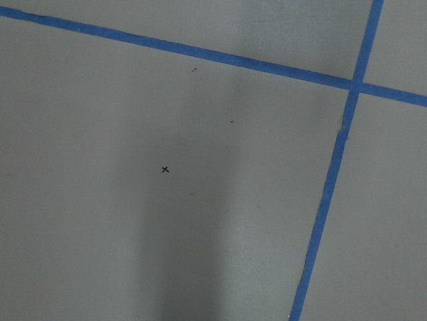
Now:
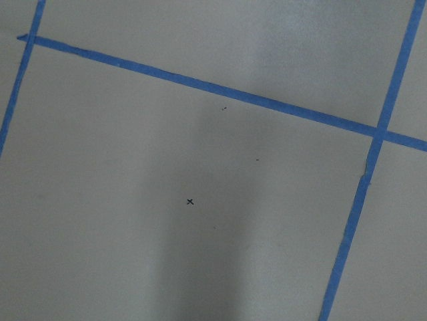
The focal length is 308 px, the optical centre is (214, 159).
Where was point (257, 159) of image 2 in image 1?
[232, 121]
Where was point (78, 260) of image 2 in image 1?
[55, 237]
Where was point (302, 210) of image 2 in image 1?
[280, 170]
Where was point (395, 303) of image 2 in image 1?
[377, 256]
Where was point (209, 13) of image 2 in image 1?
out of view
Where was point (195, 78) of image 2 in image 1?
[161, 39]
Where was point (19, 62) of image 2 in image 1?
out of view
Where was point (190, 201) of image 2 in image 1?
[165, 169]
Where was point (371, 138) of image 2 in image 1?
[347, 91]
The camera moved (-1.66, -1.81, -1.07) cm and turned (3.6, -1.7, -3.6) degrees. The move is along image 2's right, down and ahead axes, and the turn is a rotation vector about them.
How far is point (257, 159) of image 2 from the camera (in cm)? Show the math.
In image 1: (232, 121)
Lens distortion: small
Without the rotation = (232, 121) rotated by (-3.6, 1.7, 3.6) degrees = (243, 142)
Disparity in y = 142 - 159 = -17 px
Pixels from centre = 142 - 159 = -17 px
Depth = (focal length * move down - pixels from centre * move ahead) / disparity = (308 * (-1.81) - (-17) * (-1.07)) / (-17) = (-557.48 - 18.19) / (-17) = -575.67 / (-17) = 33.9 cm
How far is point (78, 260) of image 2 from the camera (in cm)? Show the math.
In image 1: (55, 237)
Lens distortion: small
Without the rotation = (55, 237) rotated by (-3.6, 1.7, 3.6) degrees = (59, 247)
Disparity in x = 59 - 78 = -19 px
Pixels from centre = 59 - 214 = -155 px
Depth = (focal length * move right - pixels from centre * move ahead) / disparity = (308 * (-1.66) - (-155) * (-1.07)) / (-19) = (-511.28 - 165.85) / (-19) = -677.13 / (-19) = 35.6 cm
